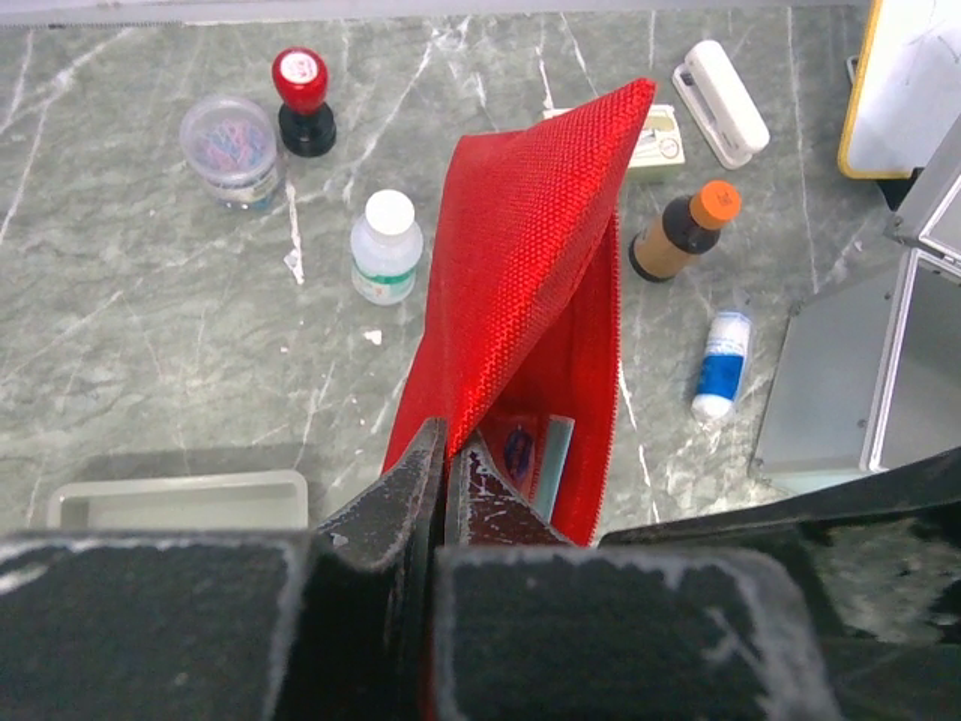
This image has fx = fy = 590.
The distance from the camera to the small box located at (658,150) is 18.3 in.
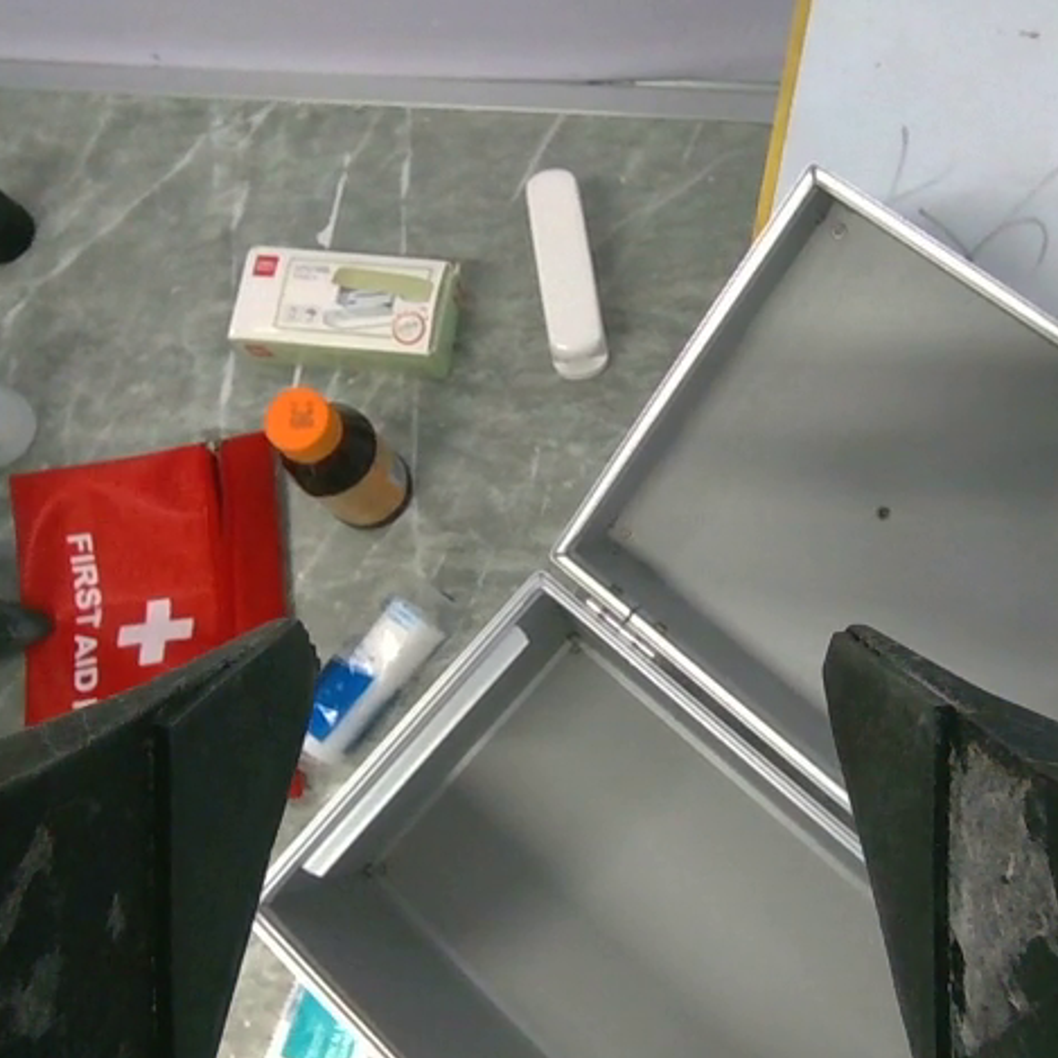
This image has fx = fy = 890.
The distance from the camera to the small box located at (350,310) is 17.8 in.
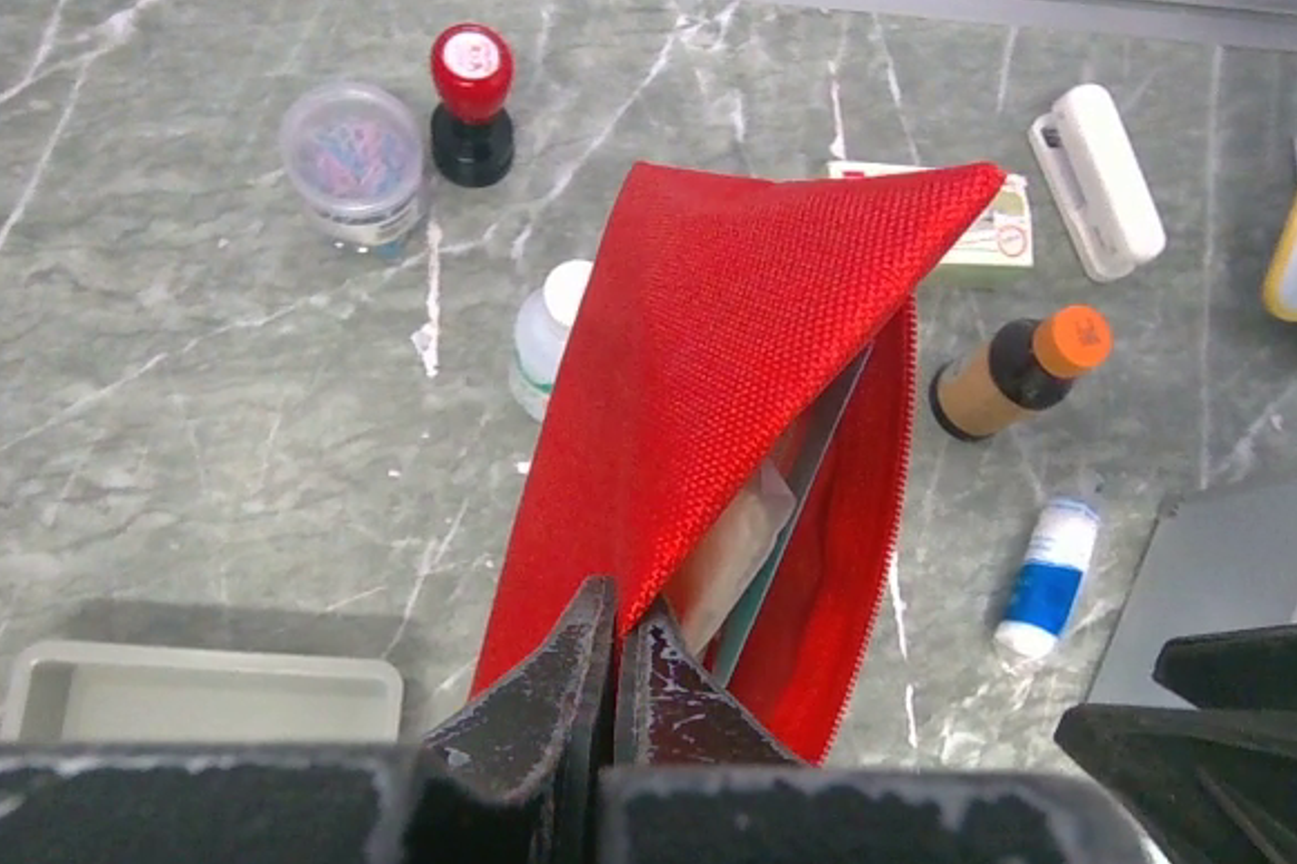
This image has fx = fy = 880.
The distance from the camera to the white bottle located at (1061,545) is 17.1 in.
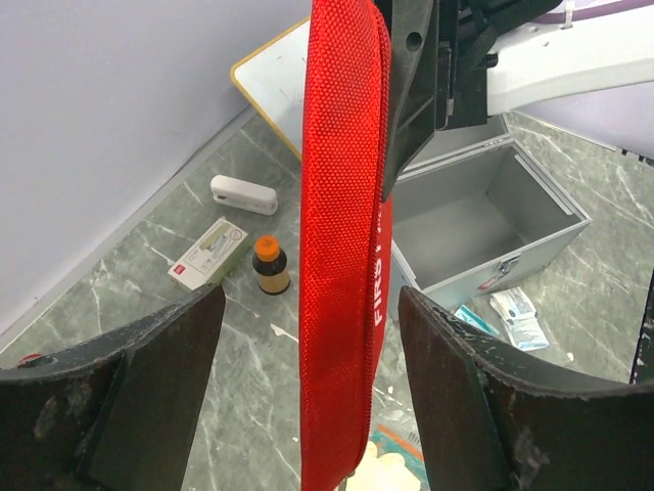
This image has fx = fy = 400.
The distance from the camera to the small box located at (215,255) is 21.8 in.
